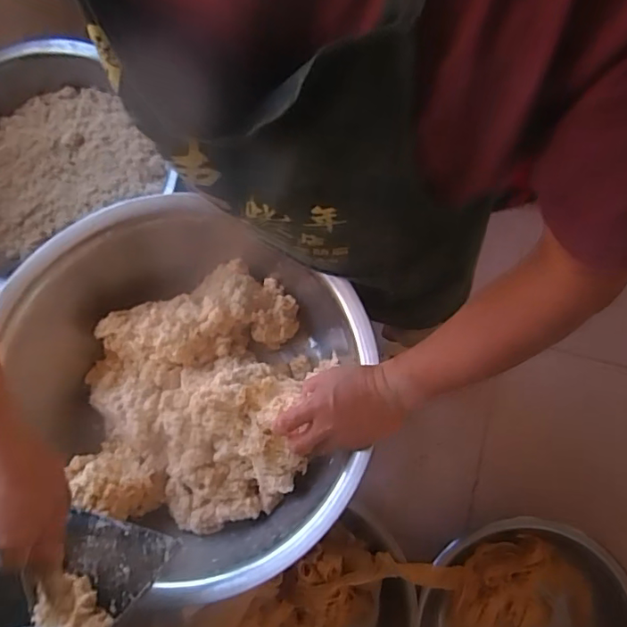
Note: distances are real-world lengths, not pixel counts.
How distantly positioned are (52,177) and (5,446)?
0.698 meters

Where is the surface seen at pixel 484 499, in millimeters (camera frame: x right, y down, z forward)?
(457, 500, 1280)

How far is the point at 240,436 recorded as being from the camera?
658 mm

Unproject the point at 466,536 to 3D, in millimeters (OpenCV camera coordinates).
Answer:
(402, 586, 1254)

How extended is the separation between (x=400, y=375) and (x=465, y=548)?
96.1cm

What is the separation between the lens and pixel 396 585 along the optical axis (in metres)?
1.157

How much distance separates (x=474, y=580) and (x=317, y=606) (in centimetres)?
39.7

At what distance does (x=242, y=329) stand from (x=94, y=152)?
480 mm

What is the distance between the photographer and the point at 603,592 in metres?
1.077

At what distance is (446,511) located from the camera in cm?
128.4

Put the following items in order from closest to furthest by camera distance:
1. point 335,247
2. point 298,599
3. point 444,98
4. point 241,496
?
point 444,98
point 335,247
point 241,496
point 298,599

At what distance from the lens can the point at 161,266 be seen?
0.870 metres

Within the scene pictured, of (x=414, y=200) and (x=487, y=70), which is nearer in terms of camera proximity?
(x=487, y=70)

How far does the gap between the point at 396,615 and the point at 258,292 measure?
0.871m

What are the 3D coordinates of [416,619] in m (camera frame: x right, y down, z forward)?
(0.230, 0.689, 1.073)

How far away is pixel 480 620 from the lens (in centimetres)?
116.2

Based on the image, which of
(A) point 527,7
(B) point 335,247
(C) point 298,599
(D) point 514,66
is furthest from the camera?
(C) point 298,599

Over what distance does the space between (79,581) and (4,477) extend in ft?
0.602

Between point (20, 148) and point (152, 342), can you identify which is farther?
point (20, 148)

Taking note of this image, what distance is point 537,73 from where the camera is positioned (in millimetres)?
239

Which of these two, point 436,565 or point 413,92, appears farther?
point 436,565

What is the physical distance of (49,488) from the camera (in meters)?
0.470

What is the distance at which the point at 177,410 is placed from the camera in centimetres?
67.2
